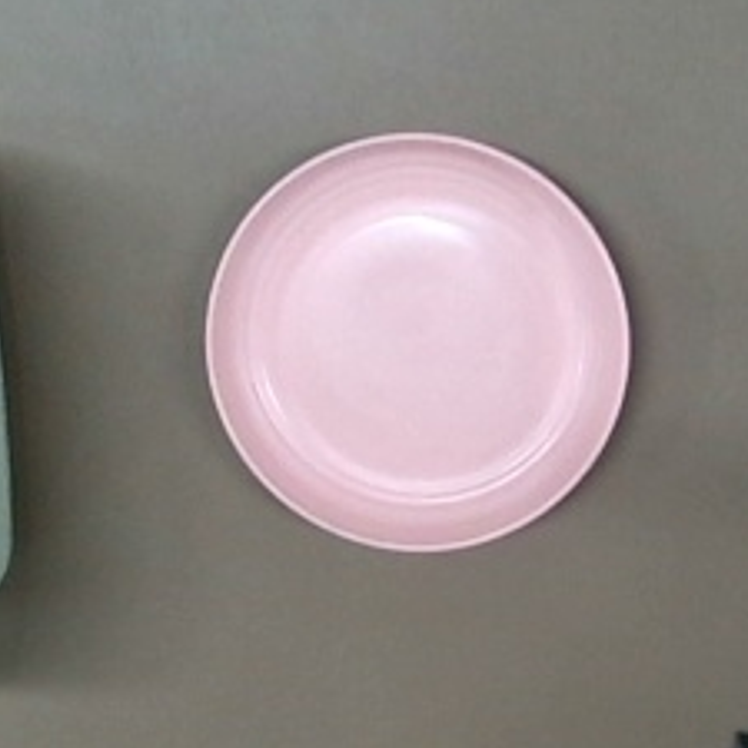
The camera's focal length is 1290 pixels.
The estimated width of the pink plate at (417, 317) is 19.9 centimeters.
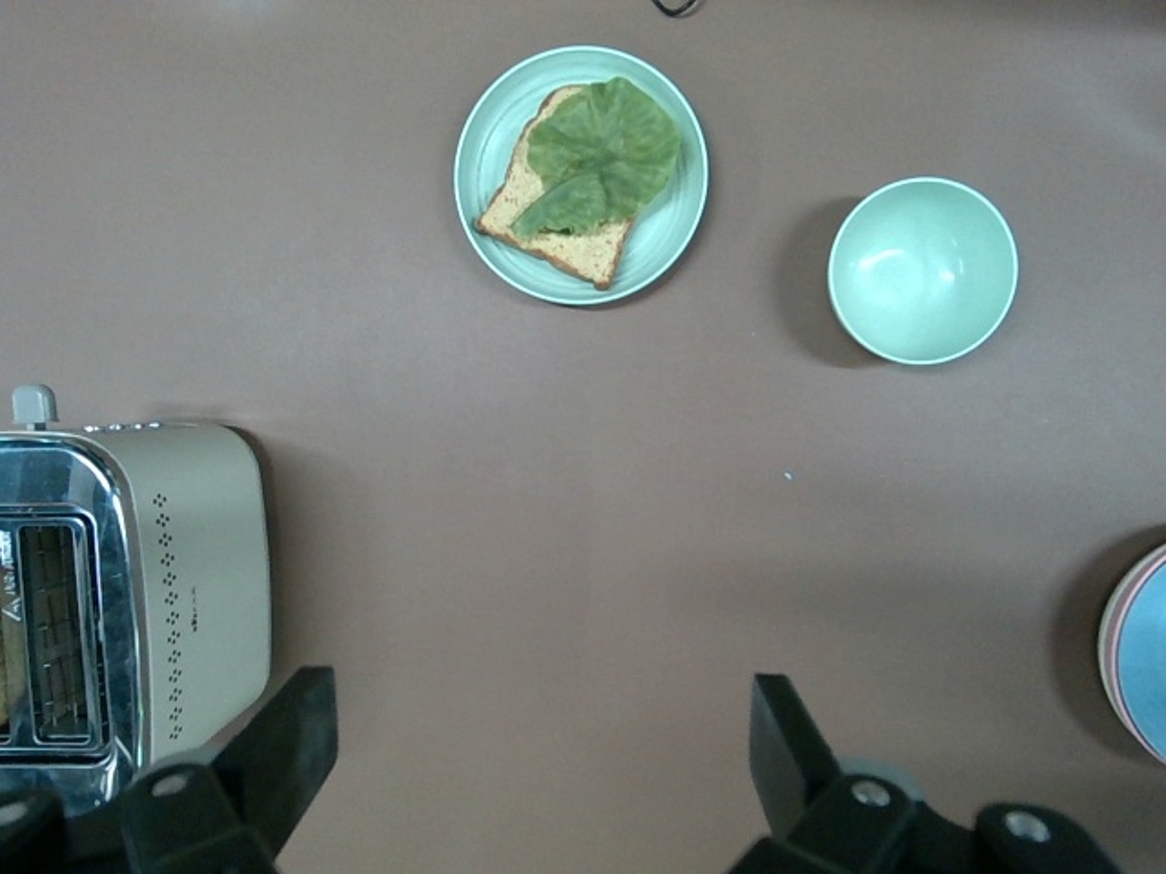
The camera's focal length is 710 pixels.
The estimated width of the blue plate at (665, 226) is 19.9 centimeters.
